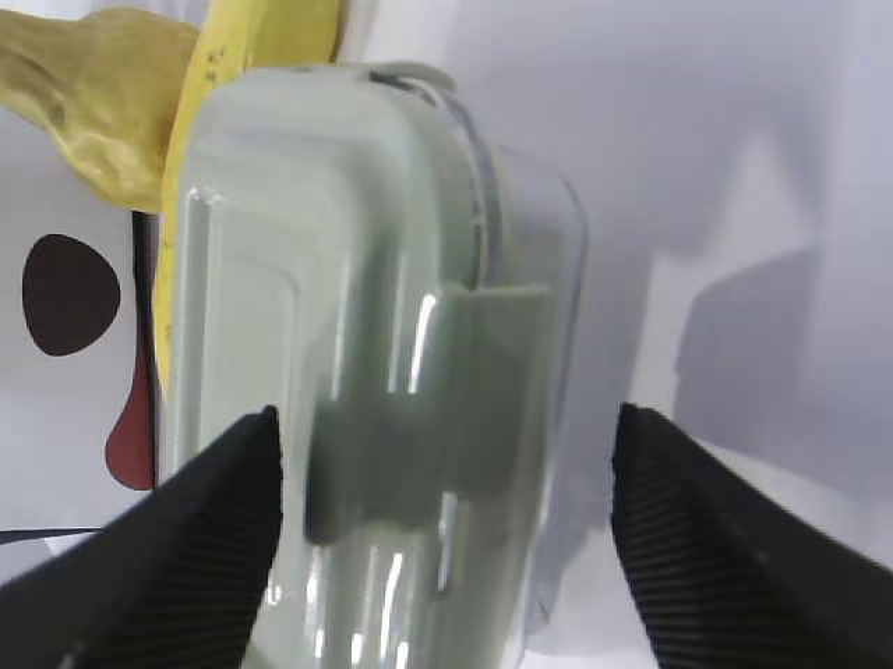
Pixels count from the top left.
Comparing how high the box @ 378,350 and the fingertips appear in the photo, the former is higher.
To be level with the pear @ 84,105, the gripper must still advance 15 centimeters.
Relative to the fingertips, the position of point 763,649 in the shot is lower.
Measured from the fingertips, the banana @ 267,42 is 14 centimeters away.
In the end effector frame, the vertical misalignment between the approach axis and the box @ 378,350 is 2 centimeters up.
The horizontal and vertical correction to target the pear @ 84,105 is 12 centimeters to the left and 4 centimeters up.
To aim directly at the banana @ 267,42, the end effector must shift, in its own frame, up.
